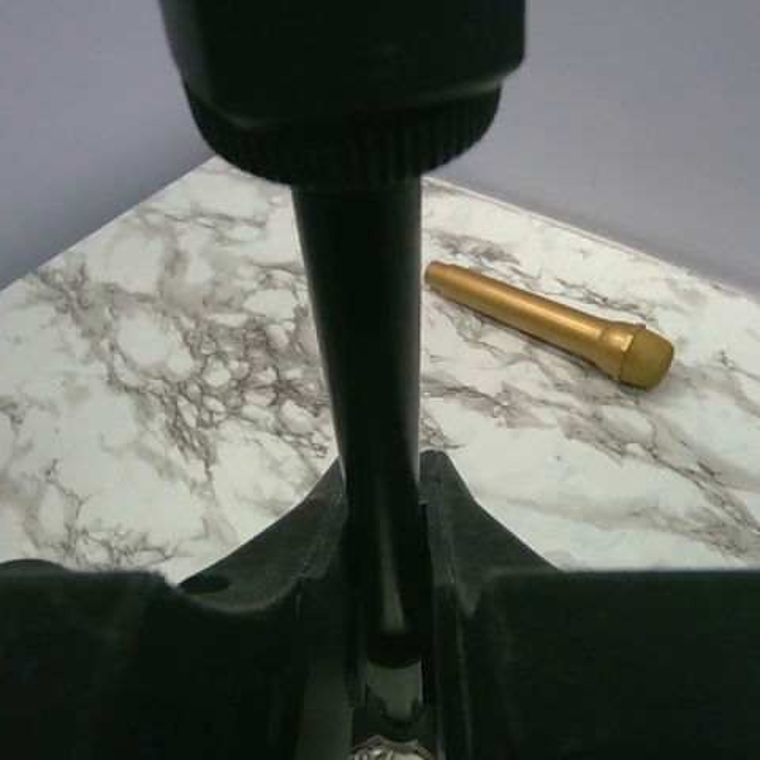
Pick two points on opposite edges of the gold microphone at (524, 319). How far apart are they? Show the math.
Physical size ≈ 21.6 cm
Edges: (438, 292), (669, 365)
Apparent size = √((669 - 438)² + (365 - 292)²) = 242 px
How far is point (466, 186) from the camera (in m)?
0.714
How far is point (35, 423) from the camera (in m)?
0.532
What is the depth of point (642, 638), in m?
0.031
